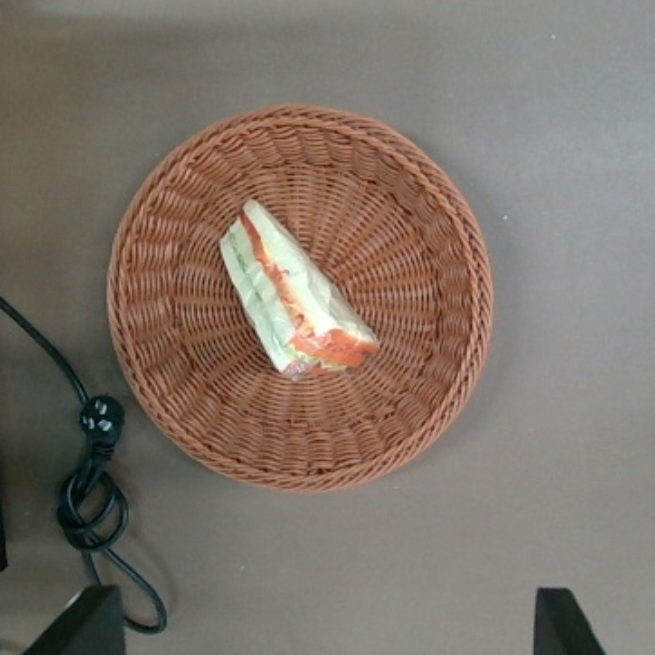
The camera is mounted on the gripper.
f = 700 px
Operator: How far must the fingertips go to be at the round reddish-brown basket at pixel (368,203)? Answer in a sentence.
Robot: The round reddish-brown basket lies roughly 17.1 inches from the fingertips.
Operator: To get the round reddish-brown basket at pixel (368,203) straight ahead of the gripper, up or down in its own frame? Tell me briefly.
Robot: The gripper should go up.
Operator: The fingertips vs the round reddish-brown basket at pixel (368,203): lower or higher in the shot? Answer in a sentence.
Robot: The fingertips are lower in the shot.
